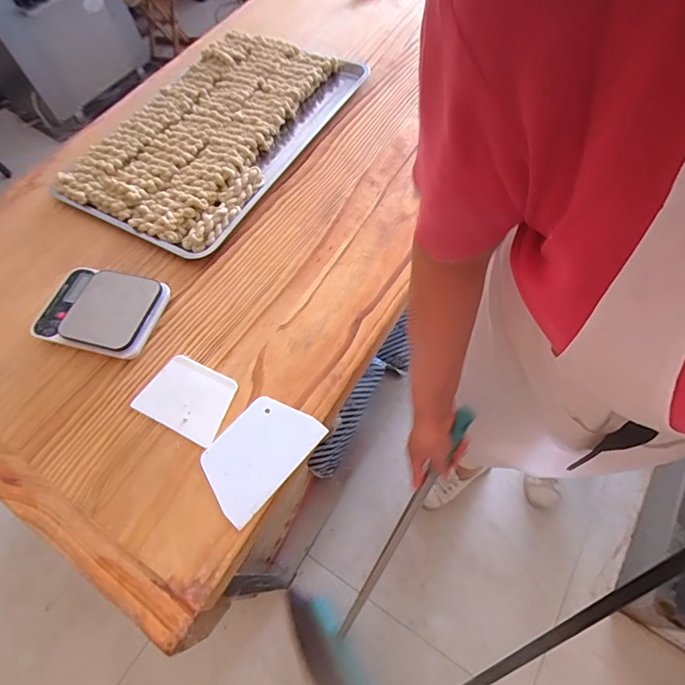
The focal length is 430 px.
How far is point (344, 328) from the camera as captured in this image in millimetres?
631

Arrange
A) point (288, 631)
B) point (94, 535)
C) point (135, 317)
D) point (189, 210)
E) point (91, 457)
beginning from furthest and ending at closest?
point (288, 631), point (189, 210), point (135, 317), point (91, 457), point (94, 535)

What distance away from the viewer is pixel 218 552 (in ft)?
1.60

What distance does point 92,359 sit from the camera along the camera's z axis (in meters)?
0.63

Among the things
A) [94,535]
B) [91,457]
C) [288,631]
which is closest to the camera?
[94,535]

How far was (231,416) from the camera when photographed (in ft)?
1.89

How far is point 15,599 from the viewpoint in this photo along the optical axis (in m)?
1.01

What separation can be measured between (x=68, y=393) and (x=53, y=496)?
151 mm

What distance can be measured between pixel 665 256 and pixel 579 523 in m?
1.15

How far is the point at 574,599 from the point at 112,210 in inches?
50.63

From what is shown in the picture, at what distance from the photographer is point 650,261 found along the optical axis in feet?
0.61

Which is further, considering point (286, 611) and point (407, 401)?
point (407, 401)

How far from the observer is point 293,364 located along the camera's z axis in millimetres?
617

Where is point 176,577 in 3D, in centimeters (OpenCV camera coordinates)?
(-18.7, 26.4, 47.9)

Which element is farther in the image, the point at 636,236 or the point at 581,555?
the point at 581,555

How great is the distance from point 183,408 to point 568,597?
3.317 feet

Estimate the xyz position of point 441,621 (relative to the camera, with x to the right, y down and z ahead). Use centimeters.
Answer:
(23.4, 65.8, 100.4)

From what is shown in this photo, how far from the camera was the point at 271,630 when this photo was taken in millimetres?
996

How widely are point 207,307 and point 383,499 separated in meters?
0.75

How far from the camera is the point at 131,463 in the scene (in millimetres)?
552

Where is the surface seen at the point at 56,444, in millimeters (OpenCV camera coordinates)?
(-386, 138, 575)

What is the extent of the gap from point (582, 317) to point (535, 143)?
95mm

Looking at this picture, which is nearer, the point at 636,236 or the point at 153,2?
the point at 636,236
